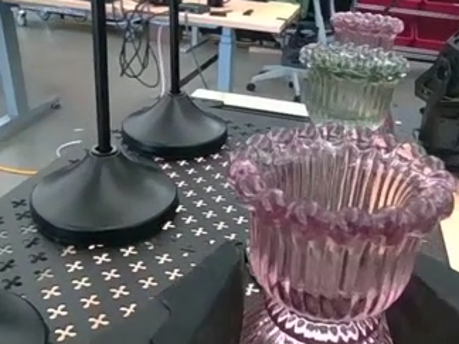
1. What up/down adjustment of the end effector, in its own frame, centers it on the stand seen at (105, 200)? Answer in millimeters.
The gripper should go 20 mm down.
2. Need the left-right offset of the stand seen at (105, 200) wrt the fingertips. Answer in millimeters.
It's 85 mm left.
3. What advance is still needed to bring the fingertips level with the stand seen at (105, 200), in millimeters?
90 mm in the pointing direction.
